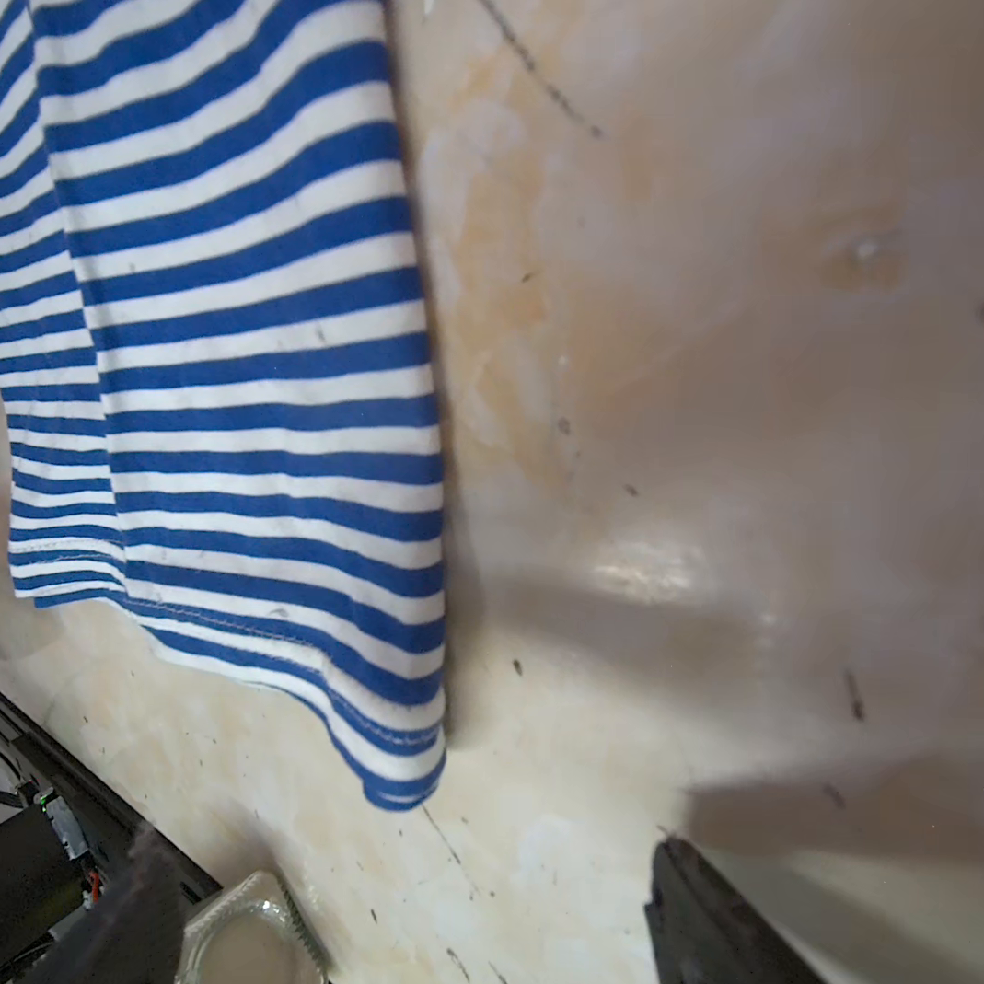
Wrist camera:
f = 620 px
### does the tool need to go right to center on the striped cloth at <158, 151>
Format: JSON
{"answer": false}

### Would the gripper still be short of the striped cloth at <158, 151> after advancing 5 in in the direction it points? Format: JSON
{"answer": false}

